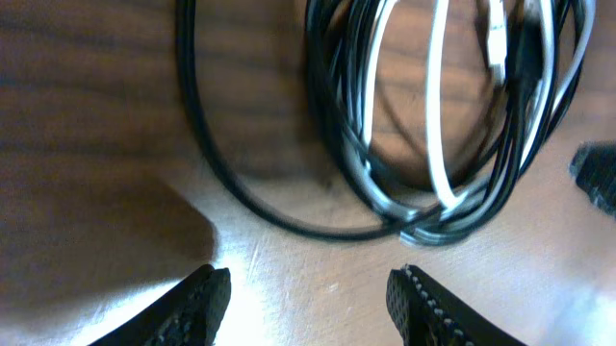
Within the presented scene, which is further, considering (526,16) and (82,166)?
(526,16)

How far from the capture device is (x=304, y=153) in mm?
110

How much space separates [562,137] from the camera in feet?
0.66

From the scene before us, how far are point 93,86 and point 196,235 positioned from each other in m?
0.05

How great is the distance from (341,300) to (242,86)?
10.0 centimetres

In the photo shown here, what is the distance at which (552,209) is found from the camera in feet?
0.73

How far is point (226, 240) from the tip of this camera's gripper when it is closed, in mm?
30

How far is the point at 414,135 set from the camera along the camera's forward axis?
0.439 feet

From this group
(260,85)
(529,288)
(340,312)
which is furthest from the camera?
(529,288)

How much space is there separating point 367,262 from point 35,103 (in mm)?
126

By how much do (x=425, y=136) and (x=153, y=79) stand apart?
10.8 centimetres

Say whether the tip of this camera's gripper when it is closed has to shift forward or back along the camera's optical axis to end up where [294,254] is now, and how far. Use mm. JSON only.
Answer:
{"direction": "forward", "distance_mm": 24}

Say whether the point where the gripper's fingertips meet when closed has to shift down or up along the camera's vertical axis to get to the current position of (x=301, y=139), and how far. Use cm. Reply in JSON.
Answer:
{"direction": "up", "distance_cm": 4.5}

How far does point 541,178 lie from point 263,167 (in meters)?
0.19

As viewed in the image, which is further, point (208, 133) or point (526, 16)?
point (526, 16)

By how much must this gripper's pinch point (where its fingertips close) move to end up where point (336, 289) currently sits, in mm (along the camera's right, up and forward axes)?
(12, -17, 40)

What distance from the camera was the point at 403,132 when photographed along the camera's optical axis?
0.427 feet

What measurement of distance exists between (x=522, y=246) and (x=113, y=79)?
25.0 centimetres

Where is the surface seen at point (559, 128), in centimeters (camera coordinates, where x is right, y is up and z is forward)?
(15.9, 2.9, 19.7)

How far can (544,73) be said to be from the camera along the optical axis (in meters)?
0.15

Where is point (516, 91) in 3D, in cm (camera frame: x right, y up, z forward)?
(9.8, 3.9, 14.8)

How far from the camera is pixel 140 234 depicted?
0.295ft

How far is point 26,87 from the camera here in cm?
7.0

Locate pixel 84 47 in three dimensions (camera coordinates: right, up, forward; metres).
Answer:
(-0.053, 0.030, 0.073)

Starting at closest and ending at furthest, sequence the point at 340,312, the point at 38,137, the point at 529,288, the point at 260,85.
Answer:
1. the point at 38,137
2. the point at 260,85
3. the point at 340,312
4. the point at 529,288

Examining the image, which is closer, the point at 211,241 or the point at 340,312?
the point at 211,241

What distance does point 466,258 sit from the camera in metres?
0.18
